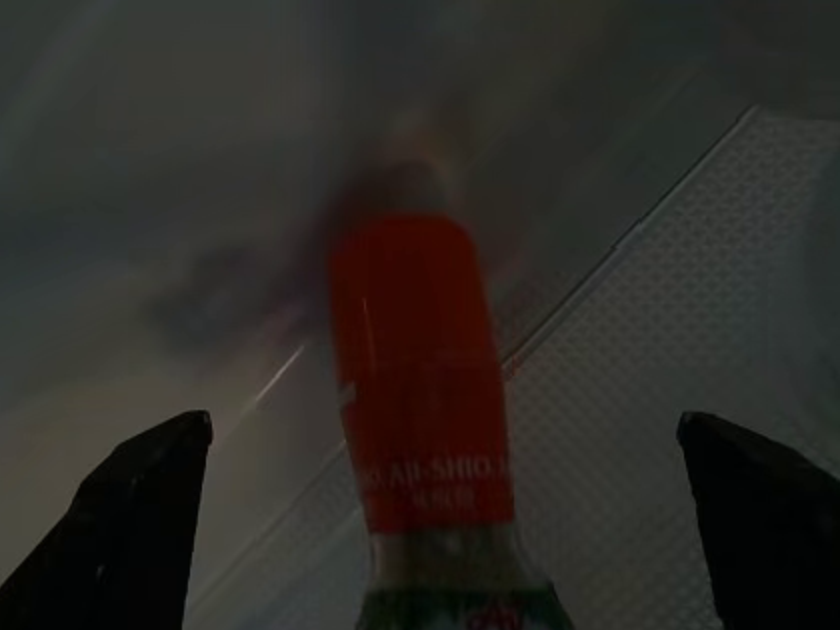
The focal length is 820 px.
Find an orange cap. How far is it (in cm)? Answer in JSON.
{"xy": [421, 393], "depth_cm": 13.4}
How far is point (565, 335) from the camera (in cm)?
17.1
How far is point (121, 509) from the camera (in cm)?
8.2
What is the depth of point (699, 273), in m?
0.161
